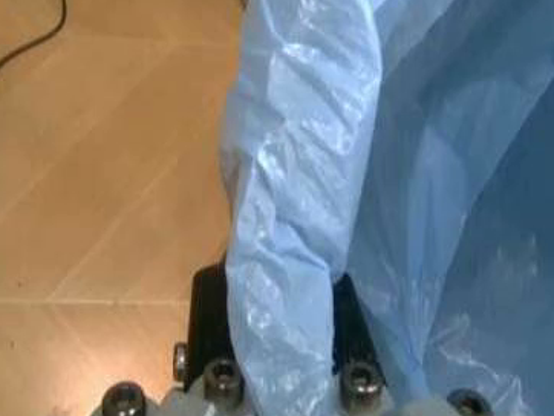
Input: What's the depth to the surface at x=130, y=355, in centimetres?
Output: Roughly 74.5 cm
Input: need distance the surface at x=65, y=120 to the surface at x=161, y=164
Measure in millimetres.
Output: Roughly 181 mm
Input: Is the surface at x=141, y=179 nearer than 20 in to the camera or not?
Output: No
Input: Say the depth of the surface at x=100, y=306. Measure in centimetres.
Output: Roughly 75.8 cm
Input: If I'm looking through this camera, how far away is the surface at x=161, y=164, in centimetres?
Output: Roughly 85.9 cm
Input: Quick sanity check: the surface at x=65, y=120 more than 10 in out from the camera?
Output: Yes
